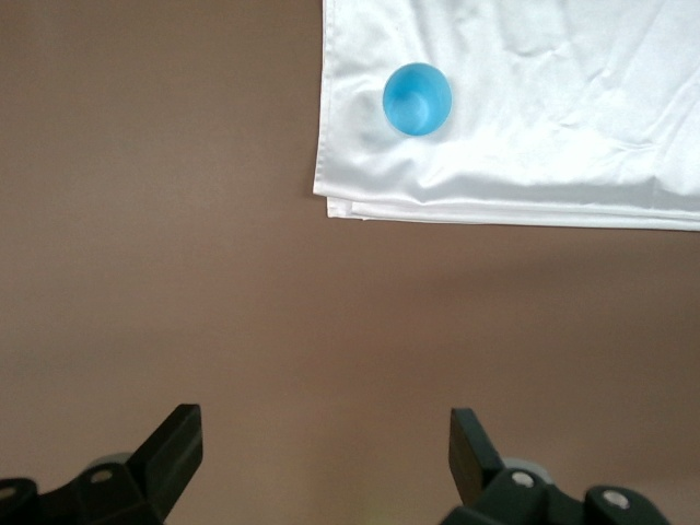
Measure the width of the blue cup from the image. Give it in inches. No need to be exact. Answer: 3 in
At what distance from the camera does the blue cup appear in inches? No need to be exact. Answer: 19 in
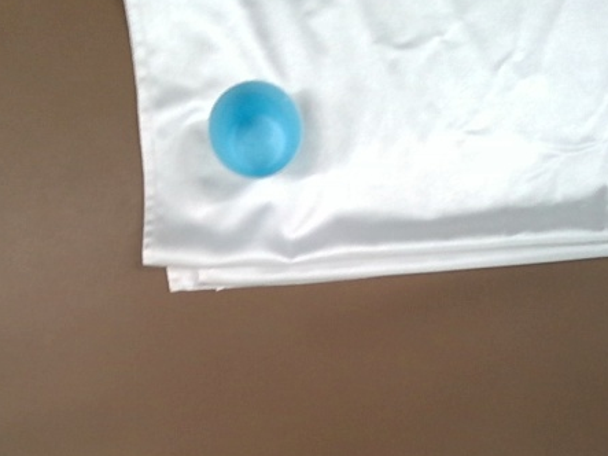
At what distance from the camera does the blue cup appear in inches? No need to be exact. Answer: 18 in
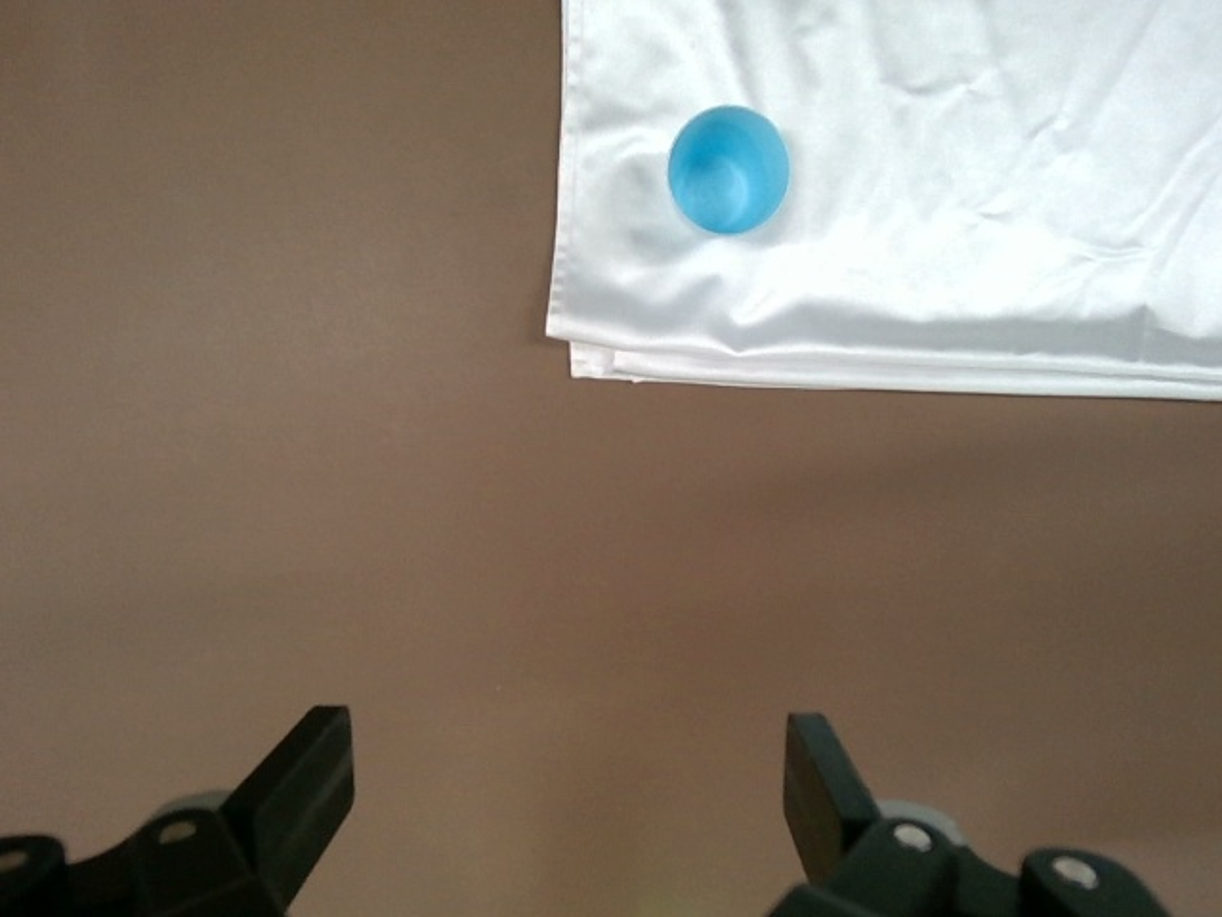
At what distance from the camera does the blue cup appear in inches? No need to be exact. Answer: 19 in
